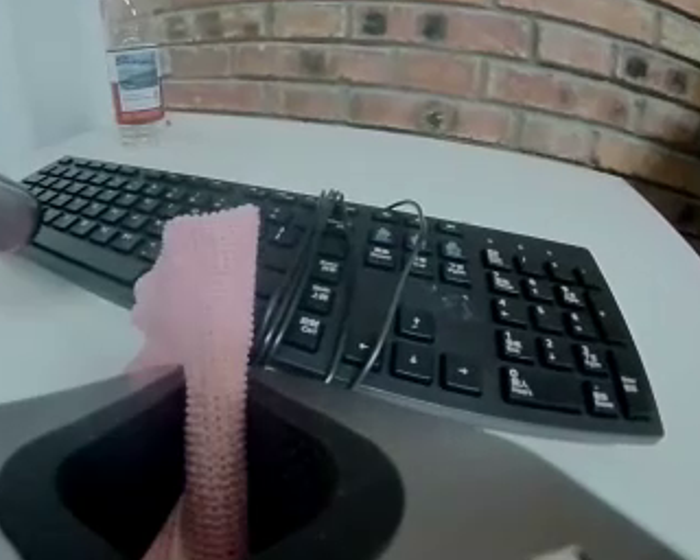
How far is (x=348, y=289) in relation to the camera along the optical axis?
0.158 meters

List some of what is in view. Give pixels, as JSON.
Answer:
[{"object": "thin cable", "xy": [394, 300]}, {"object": "pink cloth", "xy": [213, 289]}]

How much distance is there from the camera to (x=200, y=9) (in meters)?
0.370

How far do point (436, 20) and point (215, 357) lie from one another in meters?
0.479

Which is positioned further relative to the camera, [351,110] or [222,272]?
[351,110]

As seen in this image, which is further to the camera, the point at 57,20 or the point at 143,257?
the point at 57,20

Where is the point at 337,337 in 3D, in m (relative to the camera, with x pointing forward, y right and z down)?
(0.136, -0.004, 0.023)

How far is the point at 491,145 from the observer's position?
1.514ft

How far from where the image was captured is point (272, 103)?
1.514 feet

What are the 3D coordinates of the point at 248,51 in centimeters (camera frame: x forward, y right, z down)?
(41.2, -13.2, -34.7)

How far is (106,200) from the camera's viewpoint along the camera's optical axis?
0.177m

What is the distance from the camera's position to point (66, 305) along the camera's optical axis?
0.134m

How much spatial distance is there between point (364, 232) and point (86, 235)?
0.166m

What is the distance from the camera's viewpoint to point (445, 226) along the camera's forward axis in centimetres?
20.7

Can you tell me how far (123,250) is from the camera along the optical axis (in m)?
0.148

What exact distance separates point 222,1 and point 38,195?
419 mm

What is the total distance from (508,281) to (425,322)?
0.057 m

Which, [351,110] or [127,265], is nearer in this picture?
[127,265]
